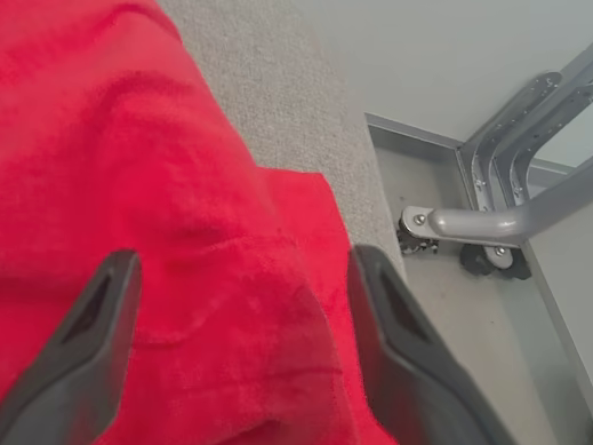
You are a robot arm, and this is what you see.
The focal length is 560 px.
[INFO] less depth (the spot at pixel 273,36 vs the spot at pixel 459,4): the spot at pixel 273,36
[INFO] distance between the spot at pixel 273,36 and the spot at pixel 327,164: 11.2 cm
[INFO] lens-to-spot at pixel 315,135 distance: 32.1 cm
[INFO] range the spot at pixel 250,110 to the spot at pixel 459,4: 46.0 cm
